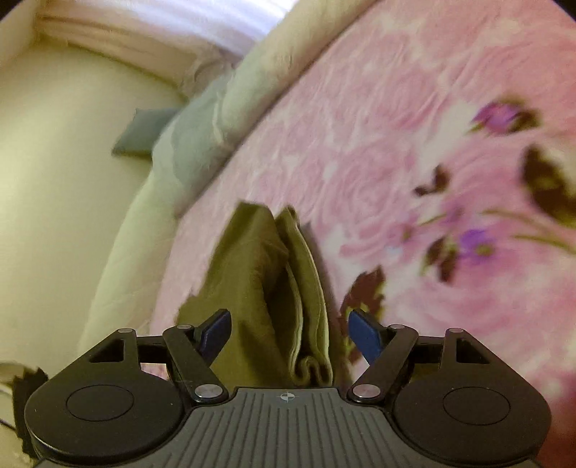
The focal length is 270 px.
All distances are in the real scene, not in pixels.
How far does pixel [324, 226] sit from pixel [504, 152]? No need to be exact.
17 cm
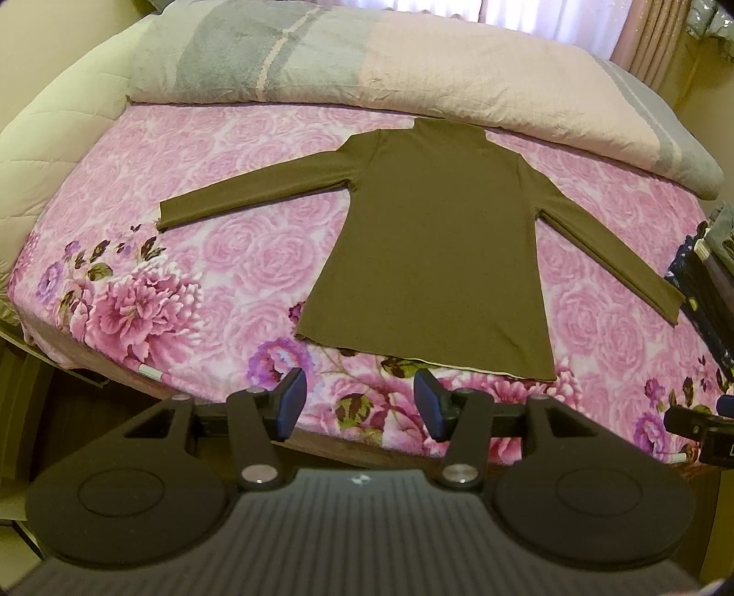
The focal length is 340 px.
How far does pixel [480, 124] sit from pixel [543, 48]? No need to be exact.
59 cm
